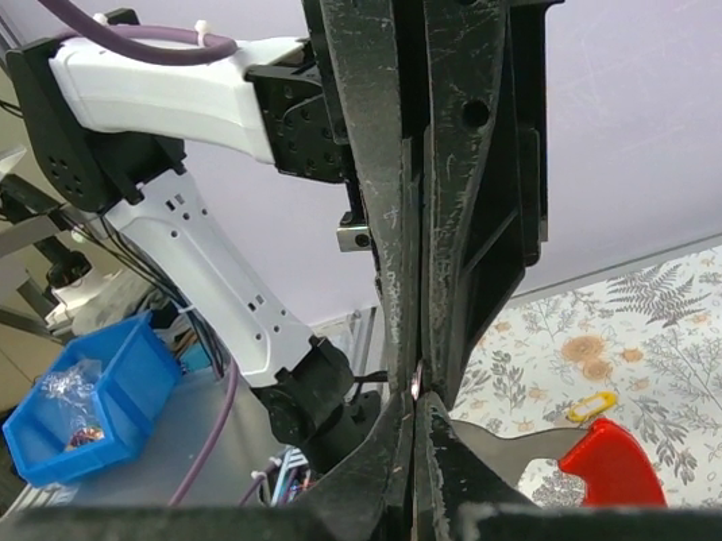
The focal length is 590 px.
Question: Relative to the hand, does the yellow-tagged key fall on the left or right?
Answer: Looks like right.

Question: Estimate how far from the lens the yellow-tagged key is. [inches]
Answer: About 22.1 inches.

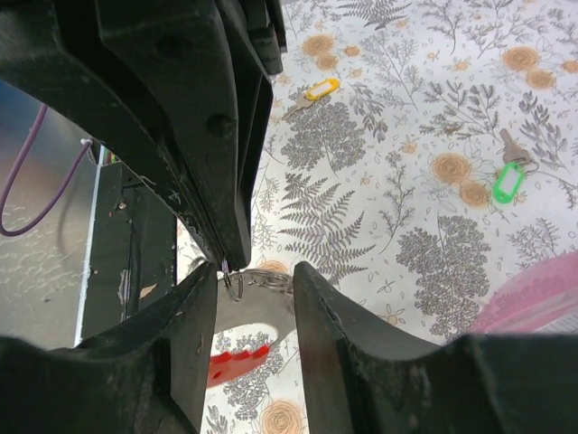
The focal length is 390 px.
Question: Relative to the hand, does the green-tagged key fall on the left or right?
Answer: Looks like right.

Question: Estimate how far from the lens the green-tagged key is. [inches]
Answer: About 16.3 inches.

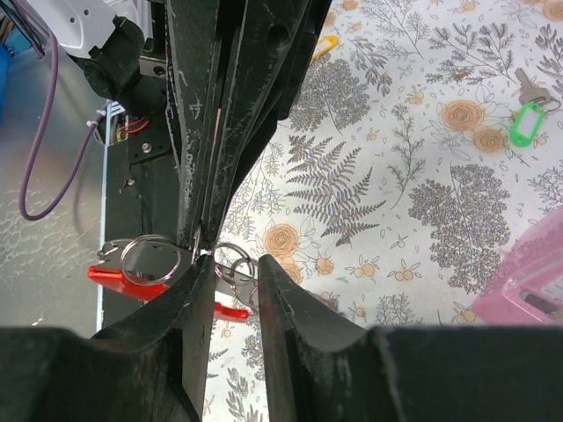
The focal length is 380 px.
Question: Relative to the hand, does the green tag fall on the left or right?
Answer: Looks like right.

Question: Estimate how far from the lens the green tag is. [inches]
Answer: About 14.8 inches.

